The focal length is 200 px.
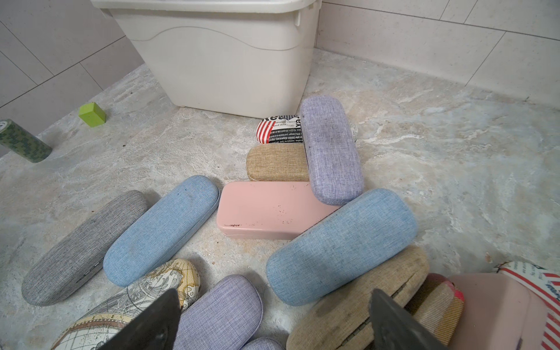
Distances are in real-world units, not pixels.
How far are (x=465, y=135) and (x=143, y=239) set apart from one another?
19.69 inches

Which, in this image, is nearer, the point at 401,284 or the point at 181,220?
the point at 401,284

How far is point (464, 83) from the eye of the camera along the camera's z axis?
38.7cm

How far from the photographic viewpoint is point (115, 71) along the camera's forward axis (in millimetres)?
563

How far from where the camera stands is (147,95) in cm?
46.3

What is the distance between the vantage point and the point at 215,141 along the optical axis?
1.193 ft

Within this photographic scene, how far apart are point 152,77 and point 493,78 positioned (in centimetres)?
72.6

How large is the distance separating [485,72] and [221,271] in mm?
557

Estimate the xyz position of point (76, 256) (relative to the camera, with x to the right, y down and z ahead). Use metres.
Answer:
(-0.251, 0.085, 0.253)

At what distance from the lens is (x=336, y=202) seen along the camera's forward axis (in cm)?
22.1

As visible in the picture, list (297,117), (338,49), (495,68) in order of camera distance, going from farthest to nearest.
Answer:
(338,49) → (495,68) → (297,117)

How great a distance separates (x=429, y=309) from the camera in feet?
0.529

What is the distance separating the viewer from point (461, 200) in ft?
0.866

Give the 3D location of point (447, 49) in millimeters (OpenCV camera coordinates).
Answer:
(332, -240, 370)

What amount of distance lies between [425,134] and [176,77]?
43.2 cm

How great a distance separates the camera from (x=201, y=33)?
10.18 inches

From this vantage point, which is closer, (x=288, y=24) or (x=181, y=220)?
(x=288, y=24)

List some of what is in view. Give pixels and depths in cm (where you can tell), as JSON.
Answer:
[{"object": "green cube", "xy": [92, 115], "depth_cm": 40.8}, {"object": "small can", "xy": [21, 142]}, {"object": "cream storage box", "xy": [218, 60], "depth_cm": 28.7}]
